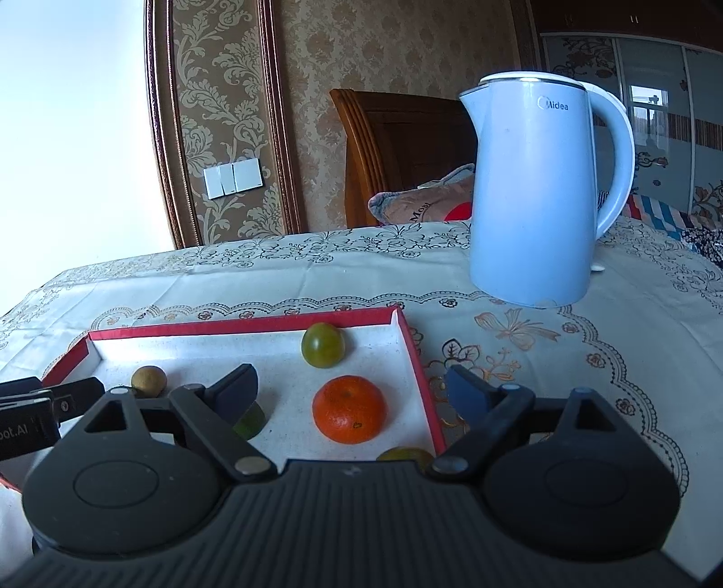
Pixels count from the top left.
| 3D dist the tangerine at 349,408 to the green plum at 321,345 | 7.4 centimeters |
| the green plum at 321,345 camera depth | 24.7 centimeters |
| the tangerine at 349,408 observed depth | 18.1 centimeters |
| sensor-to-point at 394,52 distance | 123.9 centimeters |
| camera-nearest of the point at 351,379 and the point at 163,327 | The point at 351,379 |
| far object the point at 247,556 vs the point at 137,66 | The point at 137,66 |
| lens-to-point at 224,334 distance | 27.4 centimeters |
